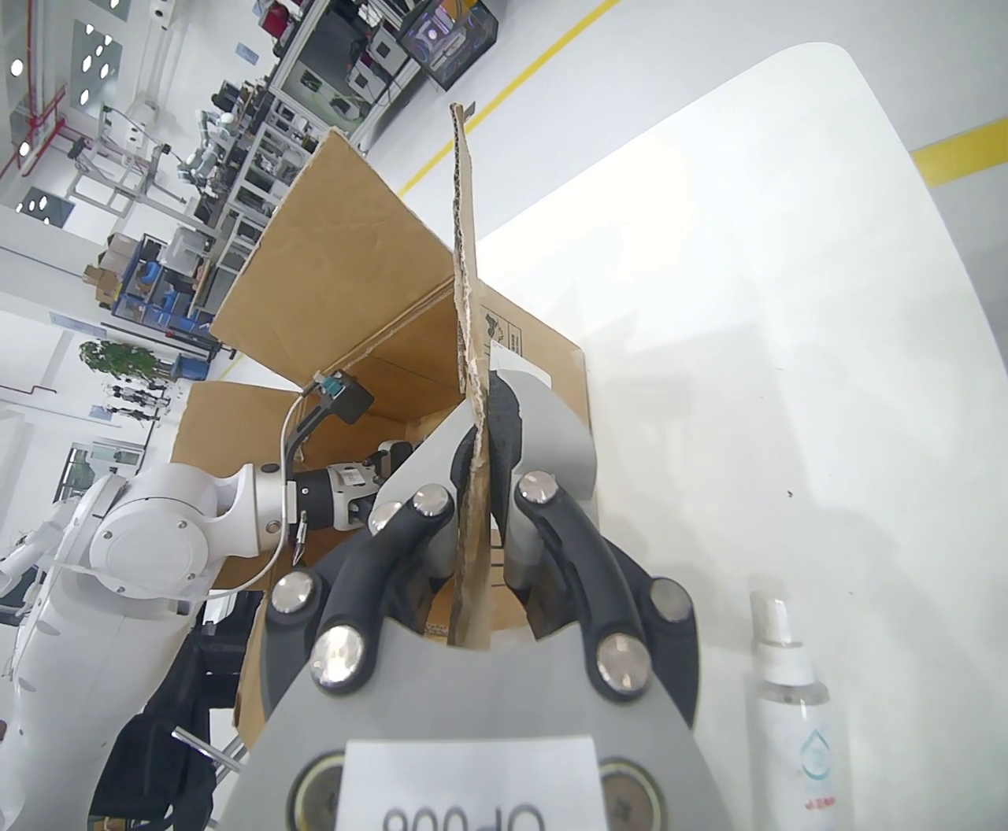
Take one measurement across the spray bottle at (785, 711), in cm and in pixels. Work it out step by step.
True span ≈ 4.2 cm
Edge pixels: (752, 712), (829, 710)
Span in the image = √((829 - 752)² + (712 - 710)²) = 77 px
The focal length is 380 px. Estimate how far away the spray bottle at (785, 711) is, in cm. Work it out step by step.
Depth = focal length × true span / span in the image = 380 × 4.2 / 77 = 20.7 cm
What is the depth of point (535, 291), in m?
0.453
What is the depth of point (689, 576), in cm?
26.2
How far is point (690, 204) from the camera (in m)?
0.335
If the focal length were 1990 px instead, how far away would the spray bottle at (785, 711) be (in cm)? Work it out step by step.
Depth = focal length × true span / span in the image = 1990 × 4.2 / 77 = 108.5 cm
